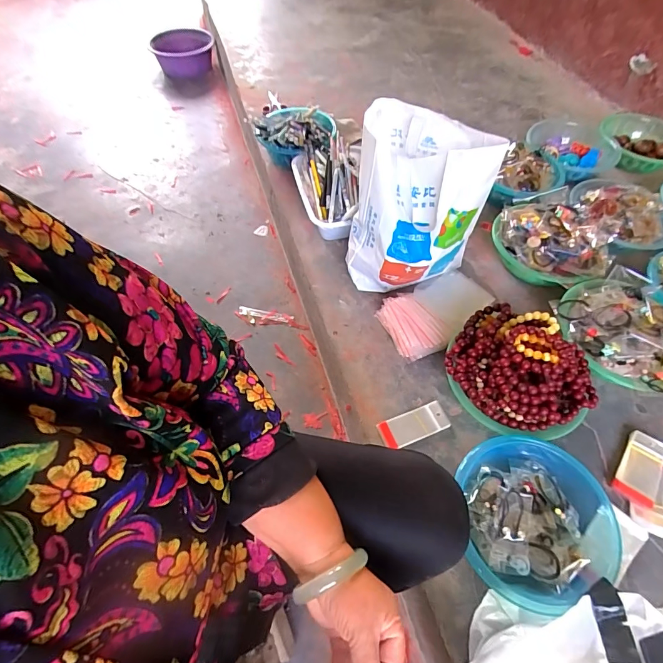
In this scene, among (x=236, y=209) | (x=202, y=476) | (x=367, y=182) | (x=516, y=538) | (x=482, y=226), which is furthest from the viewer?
(x=236, y=209)

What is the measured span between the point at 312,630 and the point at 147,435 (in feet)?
2.104

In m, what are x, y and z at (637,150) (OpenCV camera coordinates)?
(0.884, -0.524, 1.104)

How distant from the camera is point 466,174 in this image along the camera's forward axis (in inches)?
25.05

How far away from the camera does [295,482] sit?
0.363 metres

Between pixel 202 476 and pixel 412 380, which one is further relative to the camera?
pixel 412 380

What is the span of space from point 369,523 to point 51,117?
7.007ft

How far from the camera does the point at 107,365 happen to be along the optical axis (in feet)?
0.661

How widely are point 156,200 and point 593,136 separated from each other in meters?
1.397

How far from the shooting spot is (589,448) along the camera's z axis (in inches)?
26.30

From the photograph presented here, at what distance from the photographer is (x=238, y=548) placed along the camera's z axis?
372 millimetres

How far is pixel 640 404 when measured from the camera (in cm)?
71.5

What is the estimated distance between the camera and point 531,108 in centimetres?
127.4

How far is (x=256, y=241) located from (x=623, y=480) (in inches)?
42.98

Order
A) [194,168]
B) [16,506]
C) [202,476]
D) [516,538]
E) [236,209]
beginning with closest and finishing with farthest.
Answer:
1. [16,506]
2. [202,476]
3. [516,538]
4. [236,209]
5. [194,168]

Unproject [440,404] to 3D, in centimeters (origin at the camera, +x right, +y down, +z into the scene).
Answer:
(20.2, 13.6, 70.5)

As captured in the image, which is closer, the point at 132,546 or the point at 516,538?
the point at 132,546

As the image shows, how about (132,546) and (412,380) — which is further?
(412,380)

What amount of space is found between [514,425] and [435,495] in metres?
0.289

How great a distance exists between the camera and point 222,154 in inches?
60.17

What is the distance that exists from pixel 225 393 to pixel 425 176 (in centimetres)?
53.9

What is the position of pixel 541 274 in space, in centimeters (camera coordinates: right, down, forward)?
(44.3, -12.1, 80.5)

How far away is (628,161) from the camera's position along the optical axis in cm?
107.3
